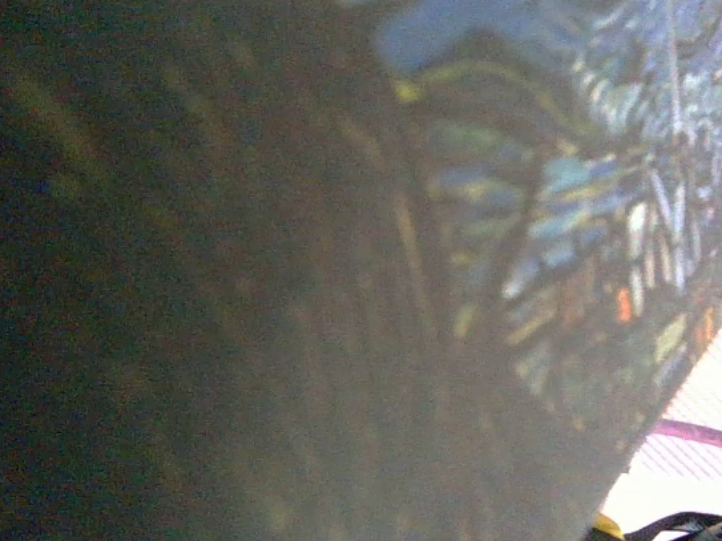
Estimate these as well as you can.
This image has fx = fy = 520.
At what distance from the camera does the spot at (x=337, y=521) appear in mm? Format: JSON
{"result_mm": 48}
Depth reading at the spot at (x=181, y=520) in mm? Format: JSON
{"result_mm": 42}
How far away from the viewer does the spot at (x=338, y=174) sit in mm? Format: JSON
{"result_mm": 45}
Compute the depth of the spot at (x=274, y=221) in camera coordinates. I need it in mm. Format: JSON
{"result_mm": 43}
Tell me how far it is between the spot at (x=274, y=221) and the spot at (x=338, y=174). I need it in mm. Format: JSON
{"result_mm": 7}
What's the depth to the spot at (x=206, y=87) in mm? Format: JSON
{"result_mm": 39}
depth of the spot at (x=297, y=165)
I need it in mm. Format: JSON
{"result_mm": 43}
